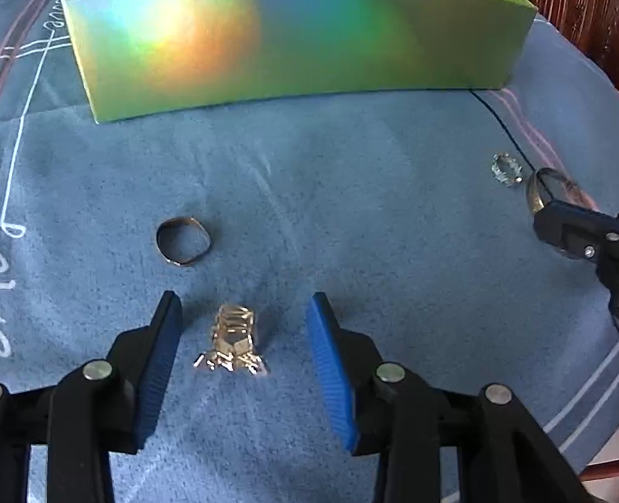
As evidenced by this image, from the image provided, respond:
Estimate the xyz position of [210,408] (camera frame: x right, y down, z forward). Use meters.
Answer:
(-0.030, 0.053, 0.113)

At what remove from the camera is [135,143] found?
160 millimetres

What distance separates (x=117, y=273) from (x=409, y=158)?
14.8cm

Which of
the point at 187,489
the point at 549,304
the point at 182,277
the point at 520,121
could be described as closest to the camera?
the point at 187,489

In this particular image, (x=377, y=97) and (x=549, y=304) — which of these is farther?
(x=377, y=97)

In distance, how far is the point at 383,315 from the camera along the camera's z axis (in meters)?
0.140

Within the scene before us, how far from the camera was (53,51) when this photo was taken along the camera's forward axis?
190 mm

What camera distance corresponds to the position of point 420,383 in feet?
0.271

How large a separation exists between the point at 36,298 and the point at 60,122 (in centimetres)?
10.3

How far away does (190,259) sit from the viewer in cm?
13.6

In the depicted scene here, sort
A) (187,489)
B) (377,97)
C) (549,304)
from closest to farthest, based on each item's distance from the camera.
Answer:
(187,489)
(549,304)
(377,97)

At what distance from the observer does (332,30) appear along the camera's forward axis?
0.518ft

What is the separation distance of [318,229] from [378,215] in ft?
0.097

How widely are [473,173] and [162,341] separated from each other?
0.173m

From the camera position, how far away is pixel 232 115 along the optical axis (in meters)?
0.178

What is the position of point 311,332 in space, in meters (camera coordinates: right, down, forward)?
(0.001, 0.027, 0.124)

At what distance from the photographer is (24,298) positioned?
0.114 m

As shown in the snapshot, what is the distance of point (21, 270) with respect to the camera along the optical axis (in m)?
0.119

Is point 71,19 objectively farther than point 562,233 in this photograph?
No

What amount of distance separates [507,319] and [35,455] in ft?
0.629

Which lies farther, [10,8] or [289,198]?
[10,8]

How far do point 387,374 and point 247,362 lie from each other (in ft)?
0.177

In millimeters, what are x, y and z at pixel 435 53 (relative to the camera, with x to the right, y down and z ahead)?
(79, -112, 190)
